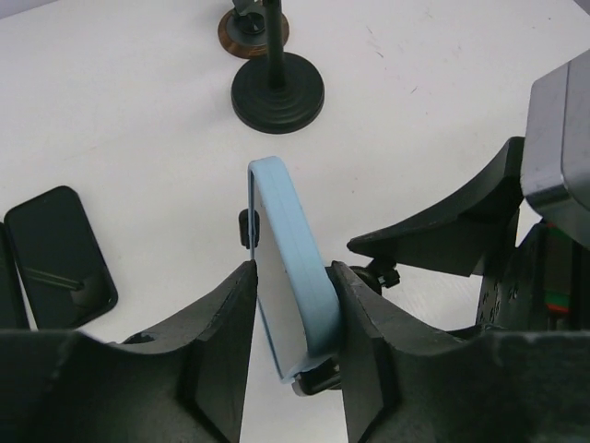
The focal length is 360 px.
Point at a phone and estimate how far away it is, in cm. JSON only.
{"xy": [70, 290], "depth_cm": 34.8}
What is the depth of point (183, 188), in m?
0.40
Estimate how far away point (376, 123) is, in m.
0.42
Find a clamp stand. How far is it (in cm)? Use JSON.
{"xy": [277, 89], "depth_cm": 42.1}
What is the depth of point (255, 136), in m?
0.42
